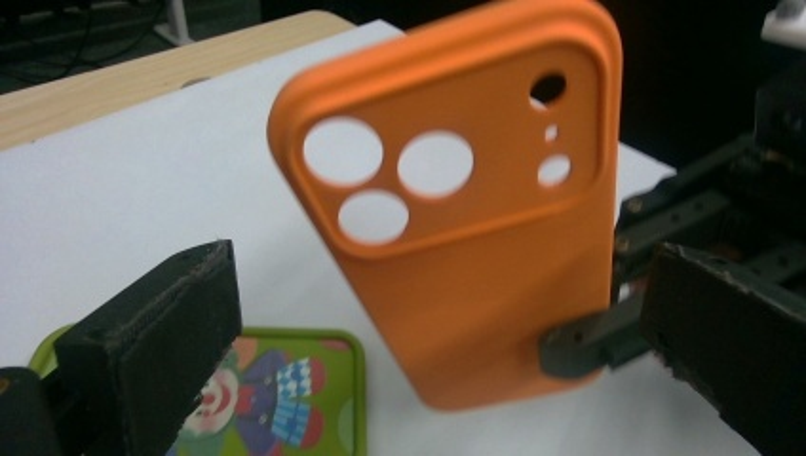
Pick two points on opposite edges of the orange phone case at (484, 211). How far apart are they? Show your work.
Real size ≈ 7.5 cm
Opposite edges: (339, 265), (617, 163)
Size in the image = √((617 - 339)² + (265 - 163)²) = 296 px
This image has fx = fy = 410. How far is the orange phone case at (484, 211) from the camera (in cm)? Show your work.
Depth = focal length · real size / size in the image = 410 · 7.5 / 296 = 10.4 cm
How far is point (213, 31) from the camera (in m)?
1.793
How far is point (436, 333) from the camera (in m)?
0.130
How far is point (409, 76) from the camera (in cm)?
8.4
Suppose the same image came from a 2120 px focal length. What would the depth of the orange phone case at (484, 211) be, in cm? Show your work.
Depth = focal length · real size / size in the image = 2120 · 7.5 / 296 = 53.7 cm
